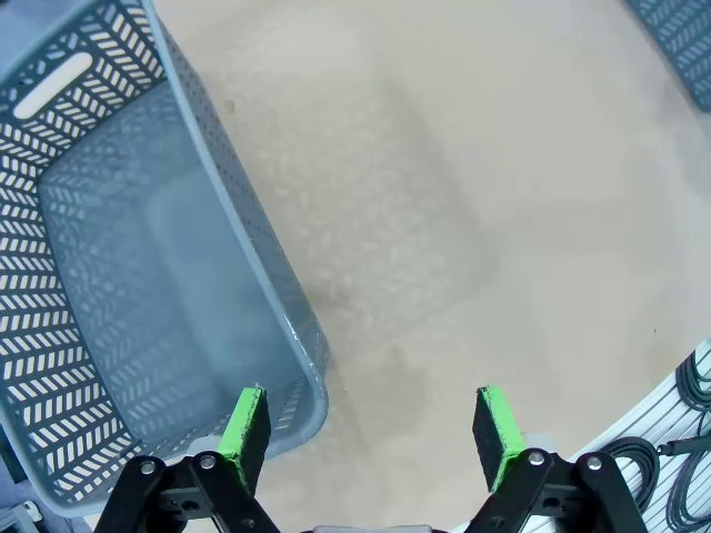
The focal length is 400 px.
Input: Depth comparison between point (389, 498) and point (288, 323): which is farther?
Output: point (389, 498)
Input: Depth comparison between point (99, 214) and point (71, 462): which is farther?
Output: point (99, 214)
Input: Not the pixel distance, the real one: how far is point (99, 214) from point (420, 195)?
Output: 27.5 cm
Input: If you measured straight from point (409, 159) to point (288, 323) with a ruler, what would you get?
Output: 18.4 cm
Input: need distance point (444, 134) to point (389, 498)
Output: 29.8 cm
